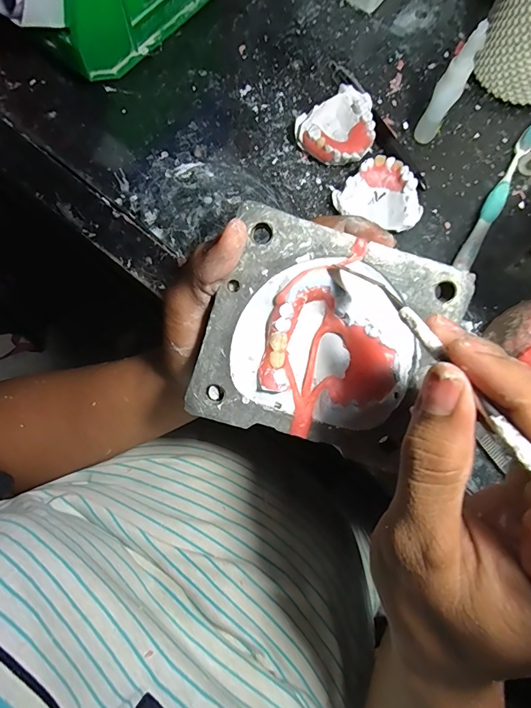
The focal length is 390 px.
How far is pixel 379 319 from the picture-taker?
20.2cm

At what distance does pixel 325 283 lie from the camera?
200 millimetres

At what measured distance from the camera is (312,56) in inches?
13.92

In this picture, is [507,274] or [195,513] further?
[507,274]

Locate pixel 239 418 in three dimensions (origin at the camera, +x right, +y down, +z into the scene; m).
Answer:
(-0.014, 0.035, 0.213)

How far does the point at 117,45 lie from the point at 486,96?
0.32 m

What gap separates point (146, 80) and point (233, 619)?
1.399 feet

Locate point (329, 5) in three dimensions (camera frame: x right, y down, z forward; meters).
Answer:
(0.060, -0.329, 0.366)

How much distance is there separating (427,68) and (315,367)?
0.33 metres

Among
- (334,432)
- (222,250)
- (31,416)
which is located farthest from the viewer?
(31,416)

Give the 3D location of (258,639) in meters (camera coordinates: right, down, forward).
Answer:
(-0.004, 0.181, 0.246)

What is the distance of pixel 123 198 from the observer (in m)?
0.31

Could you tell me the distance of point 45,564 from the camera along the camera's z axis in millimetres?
210

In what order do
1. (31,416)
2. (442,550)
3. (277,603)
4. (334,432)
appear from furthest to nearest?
(31,416)
(277,603)
(334,432)
(442,550)

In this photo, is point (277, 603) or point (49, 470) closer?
point (277, 603)

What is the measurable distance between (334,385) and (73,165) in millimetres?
286

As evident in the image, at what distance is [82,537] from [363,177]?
329mm

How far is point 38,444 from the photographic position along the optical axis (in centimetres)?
30.8

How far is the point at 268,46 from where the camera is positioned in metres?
0.35

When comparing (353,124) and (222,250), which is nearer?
(222,250)

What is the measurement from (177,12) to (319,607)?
1.659ft

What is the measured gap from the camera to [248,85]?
1.119 feet

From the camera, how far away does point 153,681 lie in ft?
0.66
